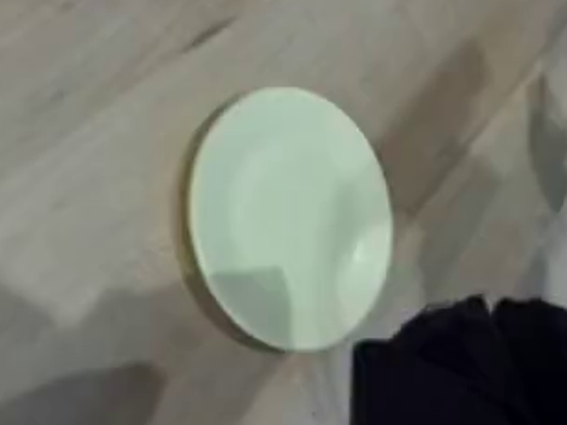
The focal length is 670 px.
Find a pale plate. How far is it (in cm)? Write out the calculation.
Pixel: (290, 202)
Edges: (290, 87), (290, 348)
Span in pixels = 348 − 87 = 261 px
Real span ≈ 11.6 cm
Depth = focal length × real span / span in pixels = 670 × 11.6 / 261 = 29.8 cm
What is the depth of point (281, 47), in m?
0.305
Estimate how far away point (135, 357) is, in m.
0.249
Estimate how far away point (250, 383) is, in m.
0.285
